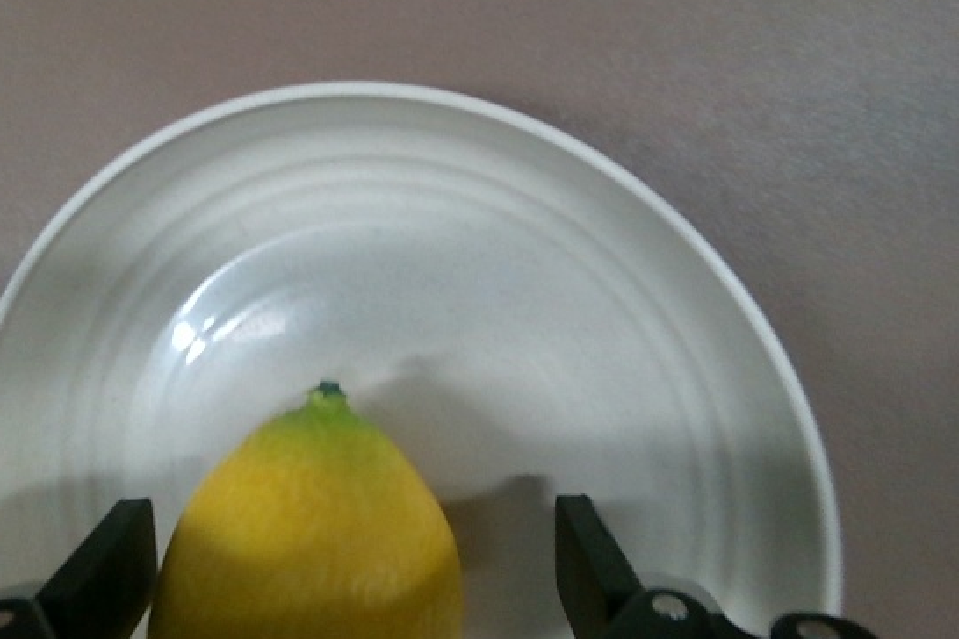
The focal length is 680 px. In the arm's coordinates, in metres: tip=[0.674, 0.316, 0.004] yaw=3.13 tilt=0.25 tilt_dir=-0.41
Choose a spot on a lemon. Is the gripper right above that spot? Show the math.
Lemon: at (313, 560)
Where the gripper would land: (356, 504)
Gap right in the picture ≈ 0.006 m (measured in the arm's xy plane; from this camera angle, the point appears left of the landing spot)
Gap up in the picture ≈ 0.009 m (measured in the arm's xy plane; from this camera angle, the point appears below the landing spot)
Picture right, in the arm's axes = (cos(yaw), sin(yaw)) = (cos(3.13), sin(3.13)) = (-1.000, 0.012)
Picture up, in the arm's axes = (-sin(yaw), cos(yaw)) = (-0.012, -1.000)
Move = gap right * picture right + gap up * picture up = 0.006 * (-1.000, 0.012) + 0.009 * (-0.012, -1.000) = (-0.006, -0.009) m
New position = tip + move = (0.674, 0.316) + (-0.006, -0.009) = (0.668, 0.307) m
Distance to move = sqrt((-0.006)^2 + (-0.009)^2) = 0.011 m
Lined up (within 0.02 m)? 0.011 < 0.02, so yes
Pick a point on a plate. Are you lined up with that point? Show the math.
Plate: at (418, 246)
Where the gripper would land: (356, 504)
Gap right in the picture ≈ 0.016 m
Gap up in the picture ≈ 0.062 m
Picture right, in the arm's axes = (cos(yaw), sin(yaw)) = (cos(3.13), sin(3.13)) = (-1.000, 0.012)
Picture up, in the arm's axes = (-sin(yaw), cos(yaw)) = (-0.012, -1.000)
Move = gap right * picture right + gap up * picture up = 0.016 * (-1.000, 0.012) + 0.062 * (-0.012, -1.000) = (-0.017, -0.062) m
New position = tip + move = (0.674, 0.316) + (-0.017, -0.062) = (0.657, 0.254) m
Distance to move = sqrt((-0.017)^2 + (-0.062)^2) = 0.064 m
Lined up (within 0.02 m)? 0.064 >= 0.02, so no
